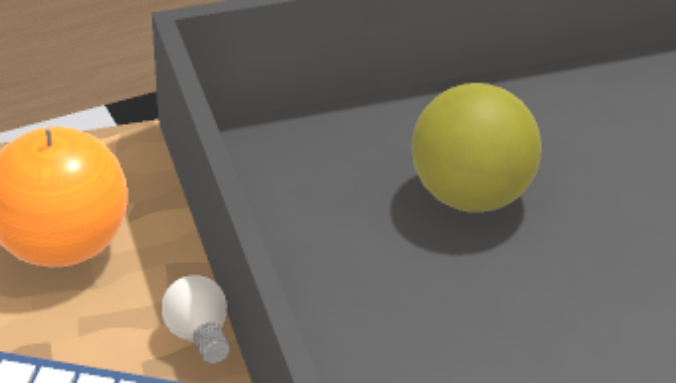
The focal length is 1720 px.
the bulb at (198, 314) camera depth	0.811 m
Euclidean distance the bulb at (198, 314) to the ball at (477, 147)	0.163 m
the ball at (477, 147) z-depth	0.857 m
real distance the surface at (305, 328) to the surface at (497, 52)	0.237 m
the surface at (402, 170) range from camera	0.927 m
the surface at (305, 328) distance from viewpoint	0.835 m
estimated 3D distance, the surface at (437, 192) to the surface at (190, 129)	0.130 m
